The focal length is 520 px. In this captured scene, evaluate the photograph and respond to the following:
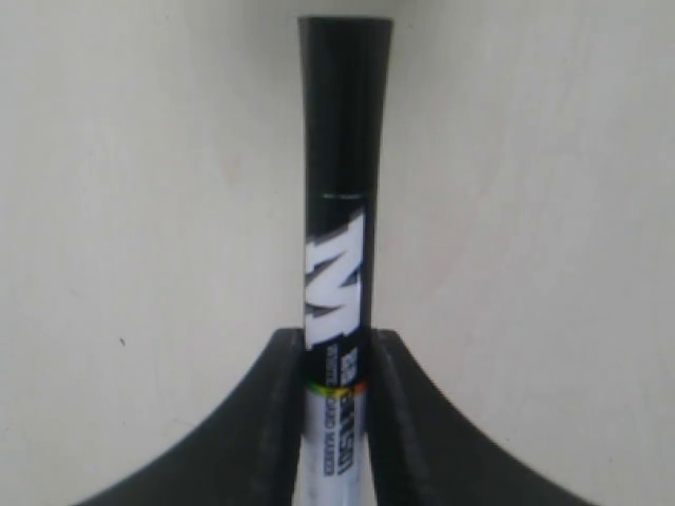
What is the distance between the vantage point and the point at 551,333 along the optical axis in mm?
149

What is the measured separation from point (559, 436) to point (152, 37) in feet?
0.545

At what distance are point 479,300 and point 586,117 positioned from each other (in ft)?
0.185

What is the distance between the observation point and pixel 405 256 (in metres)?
0.150

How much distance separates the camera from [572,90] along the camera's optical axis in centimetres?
13.0

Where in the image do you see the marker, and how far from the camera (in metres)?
(341, 210), 0.086 metres

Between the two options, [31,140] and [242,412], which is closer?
[242,412]

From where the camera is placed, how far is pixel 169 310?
0.559 feet

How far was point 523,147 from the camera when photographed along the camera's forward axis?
0.136 meters

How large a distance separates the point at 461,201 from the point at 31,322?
5.94 inches

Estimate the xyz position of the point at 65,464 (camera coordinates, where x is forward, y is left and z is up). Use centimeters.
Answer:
(19.8, 10.2, -8.9)

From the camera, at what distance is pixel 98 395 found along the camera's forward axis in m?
0.185

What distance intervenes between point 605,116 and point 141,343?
0.155 metres

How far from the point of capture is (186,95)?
149mm

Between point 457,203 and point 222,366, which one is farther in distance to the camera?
point 222,366

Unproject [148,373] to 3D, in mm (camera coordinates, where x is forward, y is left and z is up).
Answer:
(179, 64, -49)

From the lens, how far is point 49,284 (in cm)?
17.6

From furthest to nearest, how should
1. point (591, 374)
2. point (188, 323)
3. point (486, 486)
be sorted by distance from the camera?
1. point (188, 323)
2. point (591, 374)
3. point (486, 486)
